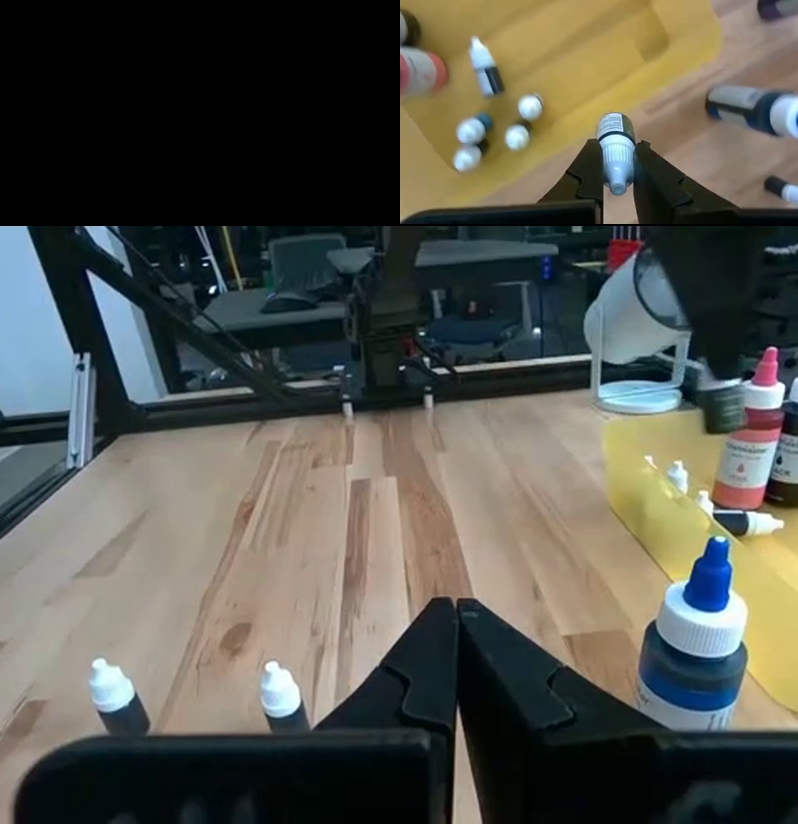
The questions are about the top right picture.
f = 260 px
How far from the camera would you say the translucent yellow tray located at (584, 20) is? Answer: 23.5 cm
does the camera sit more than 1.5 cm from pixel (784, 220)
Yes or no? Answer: Yes
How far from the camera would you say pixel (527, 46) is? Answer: 23.2 cm
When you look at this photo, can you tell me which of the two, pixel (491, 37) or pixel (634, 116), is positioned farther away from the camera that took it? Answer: Pixel (634, 116)
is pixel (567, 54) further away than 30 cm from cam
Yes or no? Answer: No
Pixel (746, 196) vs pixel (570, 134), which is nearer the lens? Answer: Pixel (570, 134)
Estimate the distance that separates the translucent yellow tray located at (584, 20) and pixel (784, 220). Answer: 22.5 cm
